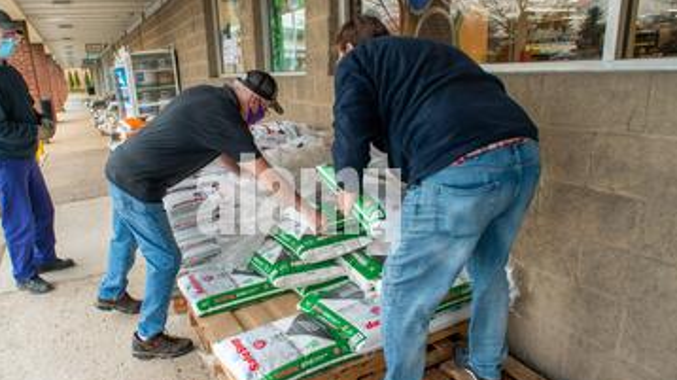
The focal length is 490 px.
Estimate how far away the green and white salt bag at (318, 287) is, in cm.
246.7
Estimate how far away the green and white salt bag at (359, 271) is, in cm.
232.0
